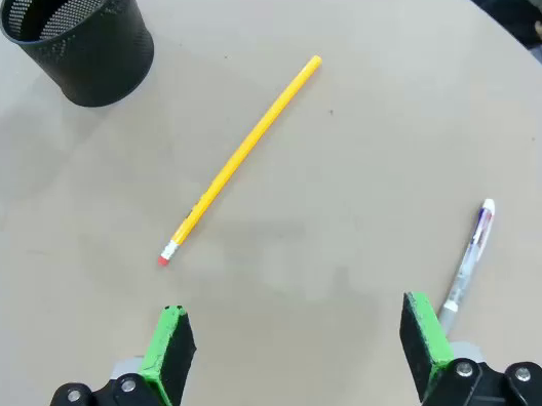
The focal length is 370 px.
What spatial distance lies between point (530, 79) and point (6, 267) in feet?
1.592

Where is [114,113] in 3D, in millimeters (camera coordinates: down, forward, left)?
(-66, 249, 113)

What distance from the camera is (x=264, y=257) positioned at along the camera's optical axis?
24.4 centimetres

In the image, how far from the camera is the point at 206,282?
238 mm

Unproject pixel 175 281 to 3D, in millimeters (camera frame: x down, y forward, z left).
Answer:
(51, 237, 64)

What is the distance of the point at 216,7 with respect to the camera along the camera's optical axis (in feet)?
0.879

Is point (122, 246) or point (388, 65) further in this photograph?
point (388, 65)

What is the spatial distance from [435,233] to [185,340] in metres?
0.204

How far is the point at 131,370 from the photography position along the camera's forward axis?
9.5 cm

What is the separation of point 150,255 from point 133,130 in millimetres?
88

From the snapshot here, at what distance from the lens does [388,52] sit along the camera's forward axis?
0.904 ft

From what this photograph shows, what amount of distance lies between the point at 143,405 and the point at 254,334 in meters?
0.163

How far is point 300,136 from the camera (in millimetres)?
258

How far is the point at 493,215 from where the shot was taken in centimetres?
25.6

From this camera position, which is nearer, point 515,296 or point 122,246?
point 122,246

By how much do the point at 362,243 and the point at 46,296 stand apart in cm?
22.8

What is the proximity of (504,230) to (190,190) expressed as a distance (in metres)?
0.248

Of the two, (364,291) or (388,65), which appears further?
(388,65)

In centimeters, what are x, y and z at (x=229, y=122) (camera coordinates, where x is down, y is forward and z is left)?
(-5.6, 25.5, 2.9)

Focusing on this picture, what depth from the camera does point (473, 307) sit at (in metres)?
0.252

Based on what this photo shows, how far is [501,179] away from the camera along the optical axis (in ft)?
0.884
